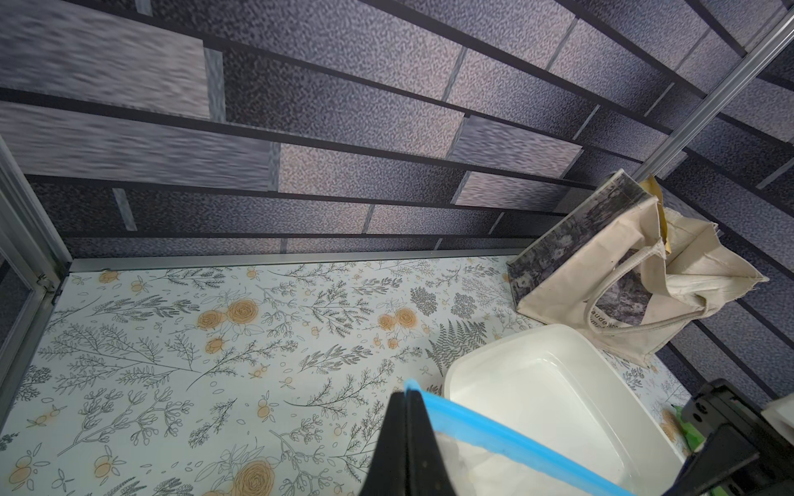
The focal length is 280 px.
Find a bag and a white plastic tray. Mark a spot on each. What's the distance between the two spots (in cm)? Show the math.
Bag: pixel (596, 277), depth ≈ 54.0 cm
White plastic tray: pixel (539, 379), depth ≈ 52.2 cm
Gap in the image plane ≈ 21.4 cm
Depth gap = 54.0 − 52.2 = 1.8 cm
Straight-line distance = √(gap in the image plane² + depth gap²) = √(21.4² + 1.8²) = 21.5 cm
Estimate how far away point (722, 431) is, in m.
0.198
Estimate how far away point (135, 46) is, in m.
0.276
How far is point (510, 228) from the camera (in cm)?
77.0
